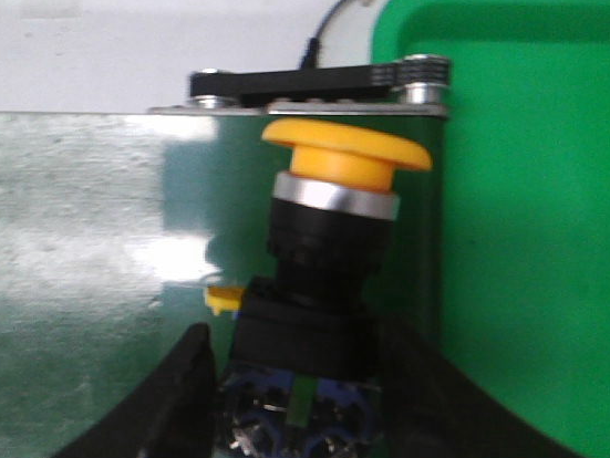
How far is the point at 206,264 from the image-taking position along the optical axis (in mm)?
215

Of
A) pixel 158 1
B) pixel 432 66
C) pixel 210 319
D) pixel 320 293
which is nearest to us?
pixel 320 293

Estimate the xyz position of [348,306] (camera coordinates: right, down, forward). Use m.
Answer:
(0.009, 0.016, 0.114)

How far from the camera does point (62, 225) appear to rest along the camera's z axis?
21.1 centimetres

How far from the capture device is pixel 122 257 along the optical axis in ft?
0.704

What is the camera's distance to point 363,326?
11.3 cm

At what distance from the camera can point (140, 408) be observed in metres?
0.081

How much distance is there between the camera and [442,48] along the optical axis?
0.303 m

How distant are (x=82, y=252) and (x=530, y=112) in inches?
9.61

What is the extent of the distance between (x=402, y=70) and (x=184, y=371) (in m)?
0.180

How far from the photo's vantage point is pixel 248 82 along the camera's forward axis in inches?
9.73

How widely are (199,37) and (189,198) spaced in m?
0.122

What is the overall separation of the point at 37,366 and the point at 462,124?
0.783ft

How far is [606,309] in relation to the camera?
0.305 metres

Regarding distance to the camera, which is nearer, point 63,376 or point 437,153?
point 63,376

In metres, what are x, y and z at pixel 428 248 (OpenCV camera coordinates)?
(0.052, 0.008, 0.231)

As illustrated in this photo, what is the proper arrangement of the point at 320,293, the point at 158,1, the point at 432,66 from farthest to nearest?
the point at 158,1, the point at 432,66, the point at 320,293

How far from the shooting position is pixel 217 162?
0.721ft

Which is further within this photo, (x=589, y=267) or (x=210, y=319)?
(x=589, y=267)

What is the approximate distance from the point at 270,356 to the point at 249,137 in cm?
12.9

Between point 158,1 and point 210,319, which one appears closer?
point 210,319

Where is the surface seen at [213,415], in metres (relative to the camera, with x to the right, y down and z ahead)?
(-0.018, 0.035, 0.105)

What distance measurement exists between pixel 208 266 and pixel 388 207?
0.383ft
